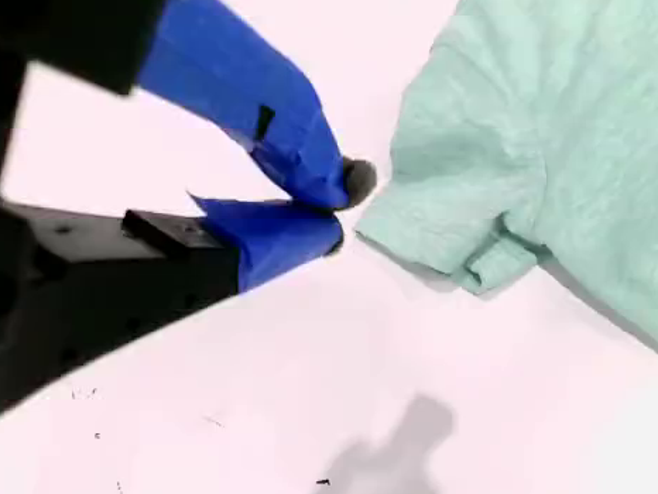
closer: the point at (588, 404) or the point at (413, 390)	The point at (588, 404)
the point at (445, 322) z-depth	16 centimeters
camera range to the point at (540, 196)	15 centimeters
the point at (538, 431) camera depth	13 centimeters
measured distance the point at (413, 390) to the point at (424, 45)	13 centimeters
